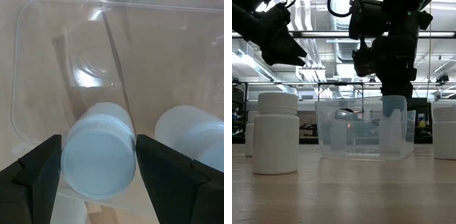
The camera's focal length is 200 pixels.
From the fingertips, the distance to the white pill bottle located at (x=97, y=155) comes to 1.6 centimeters.
